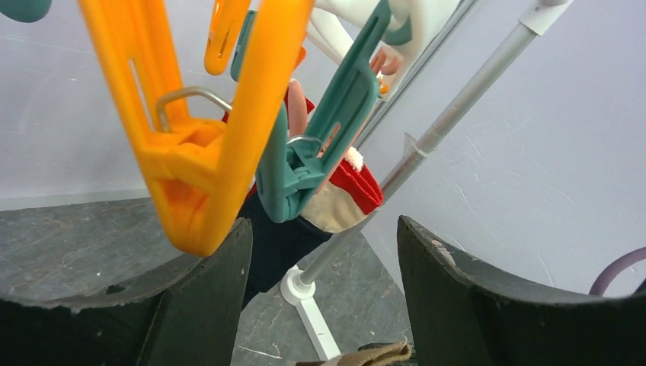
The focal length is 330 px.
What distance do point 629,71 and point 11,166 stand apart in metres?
0.891

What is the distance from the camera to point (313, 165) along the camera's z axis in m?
0.098

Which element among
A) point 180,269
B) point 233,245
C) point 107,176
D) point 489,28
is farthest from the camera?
point 489,28

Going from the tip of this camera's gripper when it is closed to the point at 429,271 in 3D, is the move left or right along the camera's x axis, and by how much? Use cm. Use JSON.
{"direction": "right", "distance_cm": 3.3}

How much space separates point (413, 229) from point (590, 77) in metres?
0.596

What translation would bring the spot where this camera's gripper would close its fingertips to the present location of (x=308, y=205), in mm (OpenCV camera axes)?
(-13, -2, 109)

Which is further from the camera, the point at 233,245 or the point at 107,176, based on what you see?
the point at 107,176

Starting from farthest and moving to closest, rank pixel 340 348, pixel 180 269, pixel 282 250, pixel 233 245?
pixel 340 348 → pixel 282 250 → pixel 233 245 → pixel 180 269

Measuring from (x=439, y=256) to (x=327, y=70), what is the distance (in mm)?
567

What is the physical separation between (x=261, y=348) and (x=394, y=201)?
1.461 ft

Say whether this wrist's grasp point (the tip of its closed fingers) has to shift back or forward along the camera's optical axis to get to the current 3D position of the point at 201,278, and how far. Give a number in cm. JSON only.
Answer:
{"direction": "back", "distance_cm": 6.1}

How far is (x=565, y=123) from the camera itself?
1.825 ft

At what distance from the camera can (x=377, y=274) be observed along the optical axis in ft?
2.444

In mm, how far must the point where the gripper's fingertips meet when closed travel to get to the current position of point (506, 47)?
274

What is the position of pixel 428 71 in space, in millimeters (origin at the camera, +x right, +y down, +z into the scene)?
(218, -245, 713)

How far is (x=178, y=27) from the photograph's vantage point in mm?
411

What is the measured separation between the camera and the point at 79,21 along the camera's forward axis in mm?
353

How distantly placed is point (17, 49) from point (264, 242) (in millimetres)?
336

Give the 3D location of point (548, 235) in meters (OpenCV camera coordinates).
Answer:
(0.394, 0.091, 0.584)

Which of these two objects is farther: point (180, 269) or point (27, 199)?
point (27, 199)

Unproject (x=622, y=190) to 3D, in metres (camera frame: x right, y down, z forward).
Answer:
(0.462, 0.010, 0.513)

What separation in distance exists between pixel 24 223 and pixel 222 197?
1.784 ft

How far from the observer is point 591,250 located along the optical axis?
1.783 feet

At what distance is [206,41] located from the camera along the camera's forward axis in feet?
1.458

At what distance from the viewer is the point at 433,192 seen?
0.726 meters

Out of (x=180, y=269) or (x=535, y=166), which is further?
(x=535, y=166)

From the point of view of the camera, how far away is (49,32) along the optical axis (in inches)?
13.63
